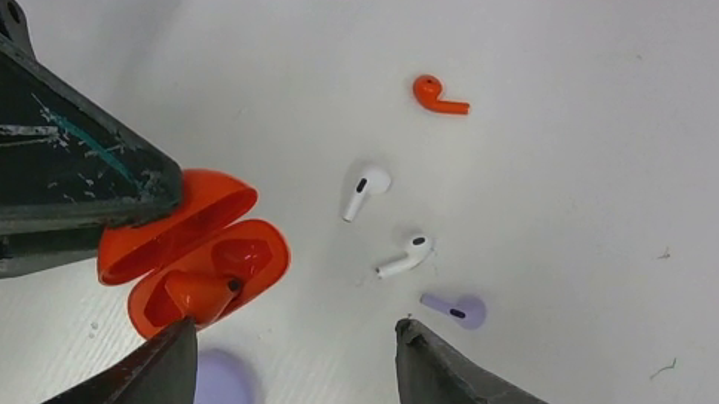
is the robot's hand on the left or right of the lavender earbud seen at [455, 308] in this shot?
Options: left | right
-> left
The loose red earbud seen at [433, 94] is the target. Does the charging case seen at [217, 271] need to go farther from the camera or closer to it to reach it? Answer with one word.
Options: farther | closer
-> farther
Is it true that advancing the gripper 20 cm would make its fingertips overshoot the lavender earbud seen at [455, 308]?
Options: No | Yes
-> Yes
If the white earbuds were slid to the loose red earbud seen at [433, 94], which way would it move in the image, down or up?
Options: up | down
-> up
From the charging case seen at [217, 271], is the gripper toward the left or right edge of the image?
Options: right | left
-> right
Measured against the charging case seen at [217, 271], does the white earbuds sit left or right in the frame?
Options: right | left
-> right
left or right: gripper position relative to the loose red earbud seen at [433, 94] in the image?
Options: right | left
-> left
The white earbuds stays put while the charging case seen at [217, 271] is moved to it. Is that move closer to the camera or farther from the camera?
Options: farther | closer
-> farther
